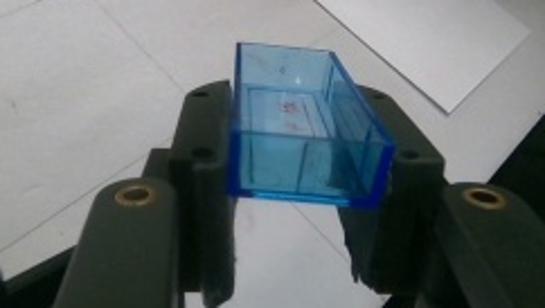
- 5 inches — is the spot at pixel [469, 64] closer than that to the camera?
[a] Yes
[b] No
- [b]
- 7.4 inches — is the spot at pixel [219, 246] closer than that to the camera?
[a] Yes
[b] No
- [a]
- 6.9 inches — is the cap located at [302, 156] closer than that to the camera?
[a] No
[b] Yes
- [b]
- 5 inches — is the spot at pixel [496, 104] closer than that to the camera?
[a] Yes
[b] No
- [b]
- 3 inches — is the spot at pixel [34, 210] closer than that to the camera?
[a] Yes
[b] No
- [b]
